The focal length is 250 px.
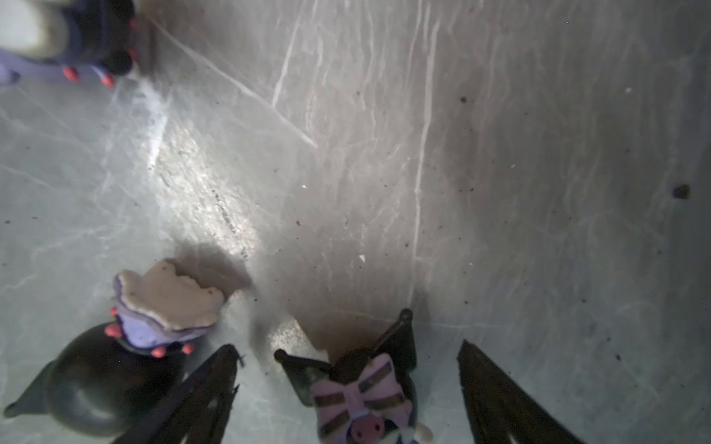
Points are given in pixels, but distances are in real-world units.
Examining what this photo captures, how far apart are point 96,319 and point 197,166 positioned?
7.5 centimetres

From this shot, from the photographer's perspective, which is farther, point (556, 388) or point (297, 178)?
point (556, 388)

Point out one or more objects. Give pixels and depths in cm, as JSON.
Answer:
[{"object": "black figurine", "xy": [115, 365], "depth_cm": 7.8}, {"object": "bow-topped figurine", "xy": [361, 396], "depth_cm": 8.0}]

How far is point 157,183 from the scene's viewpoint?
95mm

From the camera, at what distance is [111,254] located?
0.324 feet

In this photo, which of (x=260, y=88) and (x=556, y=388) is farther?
(x=556, y=388)

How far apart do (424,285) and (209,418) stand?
0.293ft

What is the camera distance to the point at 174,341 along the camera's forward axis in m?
0.081

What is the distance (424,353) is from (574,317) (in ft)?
0.231

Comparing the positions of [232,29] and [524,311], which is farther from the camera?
[524,311]

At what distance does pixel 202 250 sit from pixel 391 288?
7.9 centimetres

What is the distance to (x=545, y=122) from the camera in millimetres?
99

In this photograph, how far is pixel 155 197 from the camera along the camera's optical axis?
0.315ft

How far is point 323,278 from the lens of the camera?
0.344 feet

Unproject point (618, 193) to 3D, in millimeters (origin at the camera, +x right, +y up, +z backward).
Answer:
(115, 8, -105)

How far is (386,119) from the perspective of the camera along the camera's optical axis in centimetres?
9.6

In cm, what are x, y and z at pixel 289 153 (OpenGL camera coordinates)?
(-2.2, 2.2, -9.6)

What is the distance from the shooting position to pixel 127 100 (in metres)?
0.090
